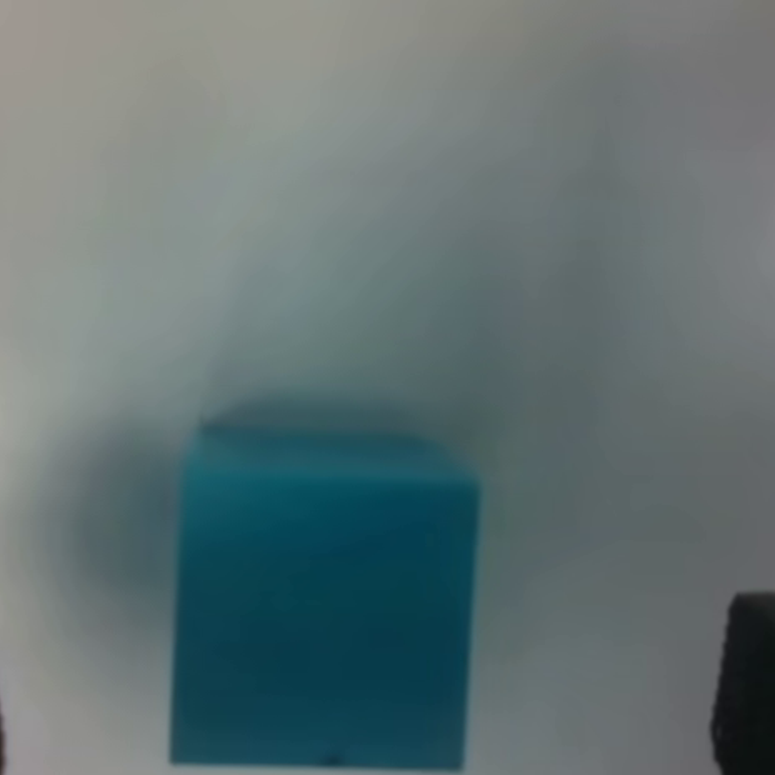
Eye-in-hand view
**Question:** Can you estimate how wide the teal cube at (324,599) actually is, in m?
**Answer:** 0.037 metres or so.

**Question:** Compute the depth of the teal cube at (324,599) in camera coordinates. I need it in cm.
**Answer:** Estimated at 12.4 centimetres.

